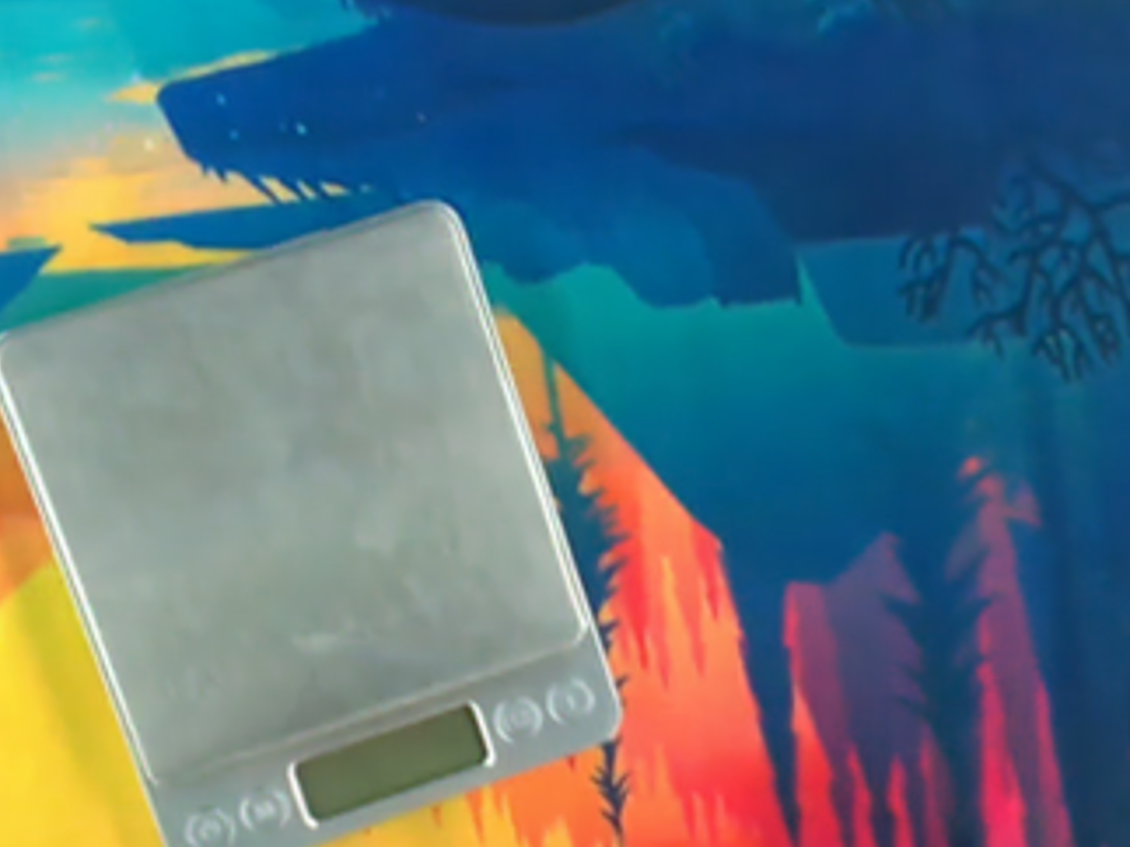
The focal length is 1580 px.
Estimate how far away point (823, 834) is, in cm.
37.9
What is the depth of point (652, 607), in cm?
36.8
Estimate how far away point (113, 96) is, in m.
0.342
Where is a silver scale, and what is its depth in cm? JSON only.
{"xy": [264, 414], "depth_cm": 33.9}
